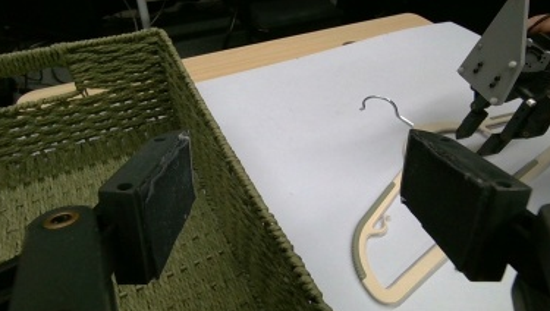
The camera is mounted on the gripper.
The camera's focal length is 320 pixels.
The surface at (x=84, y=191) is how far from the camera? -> It's 31.3cm away.
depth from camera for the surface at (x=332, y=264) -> It's 28.6cm away.
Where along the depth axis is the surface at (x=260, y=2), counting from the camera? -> 121.7cm, roughly.
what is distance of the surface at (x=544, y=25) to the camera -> About 28.2cm.
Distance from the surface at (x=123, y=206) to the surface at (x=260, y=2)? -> The distance is about 129.6cm.
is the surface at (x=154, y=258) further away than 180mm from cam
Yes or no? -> no
